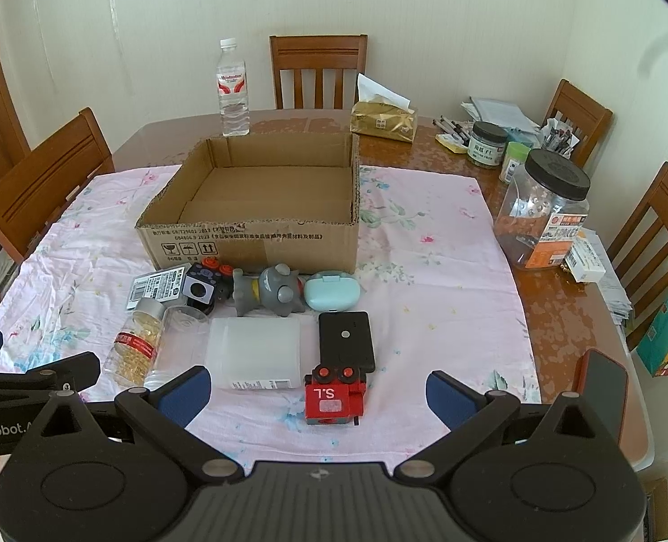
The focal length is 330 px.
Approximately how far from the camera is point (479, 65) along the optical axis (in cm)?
115.6

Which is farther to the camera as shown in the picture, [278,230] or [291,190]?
[291,190]

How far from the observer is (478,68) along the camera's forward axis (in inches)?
45.89

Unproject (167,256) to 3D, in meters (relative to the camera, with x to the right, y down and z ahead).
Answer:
(-0.197, -0.019, 0.363)

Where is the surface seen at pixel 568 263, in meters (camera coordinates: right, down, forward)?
(0.335, -0.017, 0.393)

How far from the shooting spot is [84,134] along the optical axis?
592 millimetres

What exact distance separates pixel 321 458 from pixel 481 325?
218mm

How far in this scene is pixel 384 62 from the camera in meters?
1.200

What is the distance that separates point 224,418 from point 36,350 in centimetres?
28.8

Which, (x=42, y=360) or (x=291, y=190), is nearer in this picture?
(x=42, y=360)

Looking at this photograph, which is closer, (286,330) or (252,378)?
(252,378)

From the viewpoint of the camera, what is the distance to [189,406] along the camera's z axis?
10.6 centimetres

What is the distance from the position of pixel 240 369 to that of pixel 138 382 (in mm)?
108

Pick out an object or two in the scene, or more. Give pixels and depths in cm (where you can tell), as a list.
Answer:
- black cube [201,291]: 32.9 cm
- phone [603,390]
- open empty cardboard box [259,246]: 35.1 cm
- pill bottle [135,345]: 27.1 cm
- gold tissue pack [382,121]: 62.6 cm
- frosted plastic box [255,352]: 27.4 cm

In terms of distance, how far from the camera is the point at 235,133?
0.656 m

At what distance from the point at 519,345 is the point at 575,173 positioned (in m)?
0.229

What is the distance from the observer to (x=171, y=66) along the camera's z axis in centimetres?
117.4

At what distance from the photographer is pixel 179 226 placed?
1.082 ft
